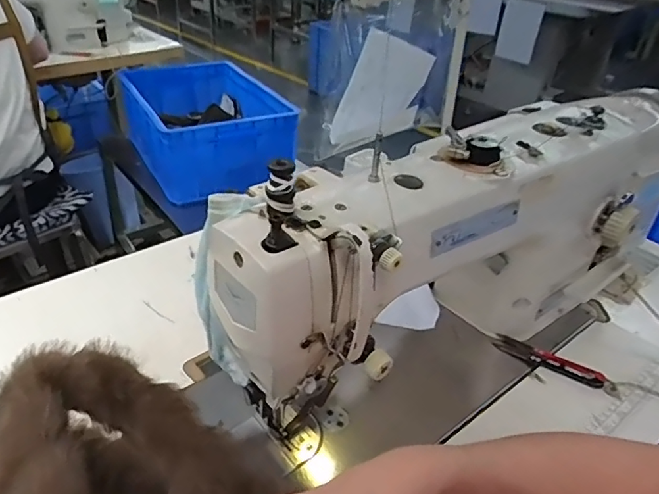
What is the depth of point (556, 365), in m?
0.533
